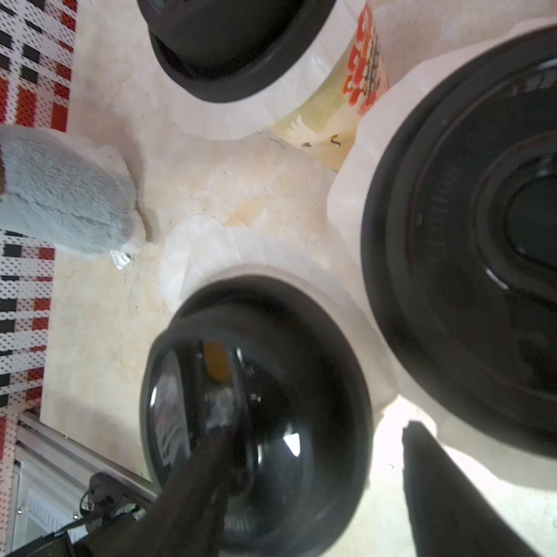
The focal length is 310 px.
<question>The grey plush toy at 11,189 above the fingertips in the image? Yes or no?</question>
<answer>Yes.</answer>
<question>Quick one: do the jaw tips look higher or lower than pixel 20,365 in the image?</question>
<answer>Lower.</answer>
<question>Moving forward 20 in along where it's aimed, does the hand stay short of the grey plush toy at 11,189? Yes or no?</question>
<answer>No.</answer>
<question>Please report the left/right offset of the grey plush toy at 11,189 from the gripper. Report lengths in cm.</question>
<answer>31 left</answer>
